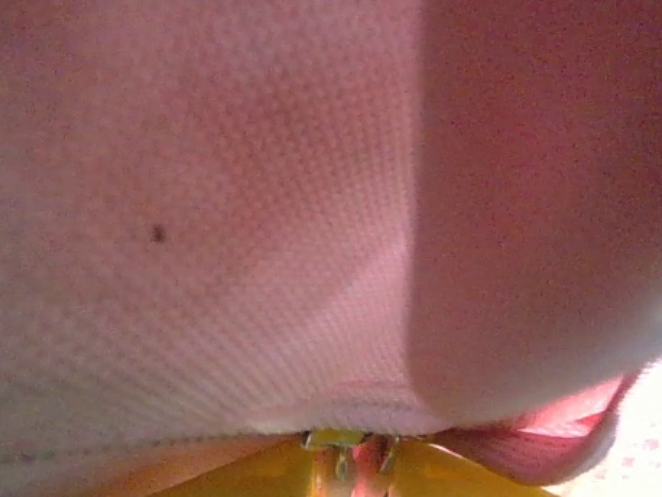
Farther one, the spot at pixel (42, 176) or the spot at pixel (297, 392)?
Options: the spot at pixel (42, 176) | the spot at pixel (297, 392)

the spot at pixel (297, 392)

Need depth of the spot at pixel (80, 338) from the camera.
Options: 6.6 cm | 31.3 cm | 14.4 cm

6.6 cm

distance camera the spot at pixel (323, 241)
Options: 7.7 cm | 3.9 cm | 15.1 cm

7.7 cm

